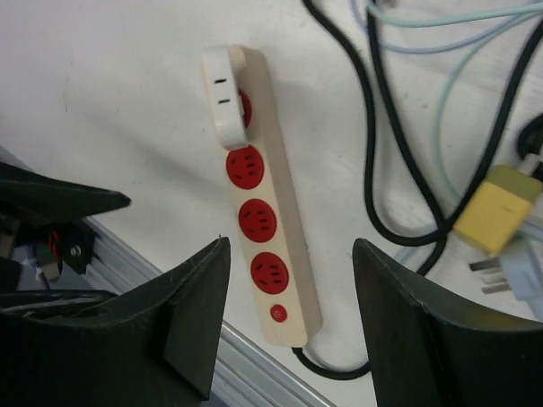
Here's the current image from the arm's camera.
Advance the TCP 0.05 m along its approach direction: would it remain short of the plug at (x=503, y=200)?
Answer:
no
For the red power button, what's the left/right correction for the gripper? Tell me briefly.
Answer:
Best guess: 0.012 m left.
What's the sideways correction so the jaws line up with the cream power strip? Tell me briefly.
Answer:
0.016 m left, approximately.
fingertips to the cream power strip, forward component along the gripper's axis only? Tell me briefly.
Answer:
Still 0.100 m.
If the gripper moves 0.051 m in the direction it points, is it still short of the red power button, or not?
Answer:
no
